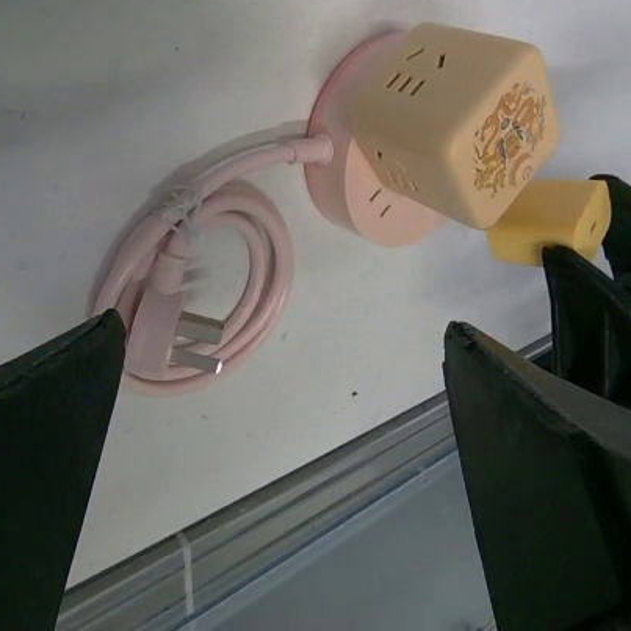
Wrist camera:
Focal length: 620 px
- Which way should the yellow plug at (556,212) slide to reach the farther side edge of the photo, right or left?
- left
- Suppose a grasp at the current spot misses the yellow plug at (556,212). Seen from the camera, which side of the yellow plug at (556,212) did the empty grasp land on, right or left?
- left
